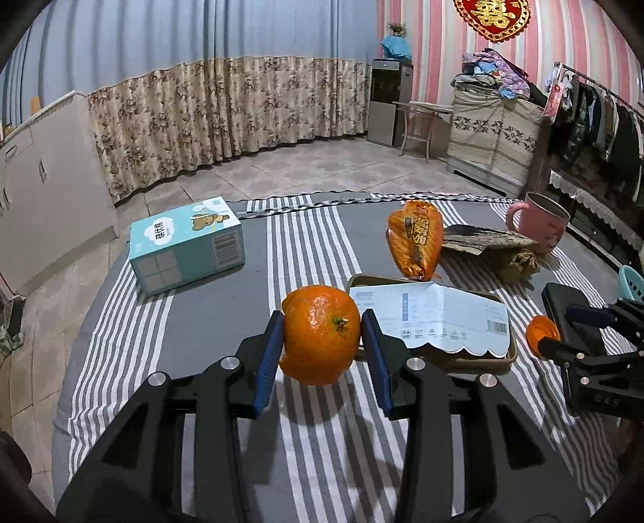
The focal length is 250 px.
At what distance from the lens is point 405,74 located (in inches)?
79.82

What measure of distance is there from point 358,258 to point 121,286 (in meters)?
0.25

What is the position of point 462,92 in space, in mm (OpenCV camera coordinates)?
(1173, -1364, 1493)

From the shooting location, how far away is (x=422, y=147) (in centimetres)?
227.5

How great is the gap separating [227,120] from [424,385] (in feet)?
7.37

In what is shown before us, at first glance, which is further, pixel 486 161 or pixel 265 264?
pixel 486 161

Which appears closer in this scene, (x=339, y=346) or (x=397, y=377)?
(x=397, y=377)

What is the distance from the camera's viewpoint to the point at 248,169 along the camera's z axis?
1840mm

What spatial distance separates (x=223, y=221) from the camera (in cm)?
21.0

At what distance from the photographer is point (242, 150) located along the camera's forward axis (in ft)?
6.83

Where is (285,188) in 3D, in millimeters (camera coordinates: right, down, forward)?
(-226, -427, 1525)

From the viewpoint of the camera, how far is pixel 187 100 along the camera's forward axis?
4.705ft

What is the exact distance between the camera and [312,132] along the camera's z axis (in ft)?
7.88

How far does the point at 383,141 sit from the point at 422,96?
2.417 feet

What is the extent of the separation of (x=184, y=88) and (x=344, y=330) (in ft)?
6.87

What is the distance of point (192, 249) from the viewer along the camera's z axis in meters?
0.19

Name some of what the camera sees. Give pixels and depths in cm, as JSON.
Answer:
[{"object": "white printed paper", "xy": [435, 318], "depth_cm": 15.5}, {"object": "striped tablecloth", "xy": [226, 305], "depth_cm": 19.1}, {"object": "orange peel", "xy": [320, 334], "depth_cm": 10.3}, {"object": "brown tray", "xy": [510, 357], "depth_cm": 14.1}, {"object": "orange snack wrapper", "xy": [414, 241], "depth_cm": 23.2}, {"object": "light blue box", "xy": [187, 245], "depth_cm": 18.8}]

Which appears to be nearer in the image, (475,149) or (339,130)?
(475,149)
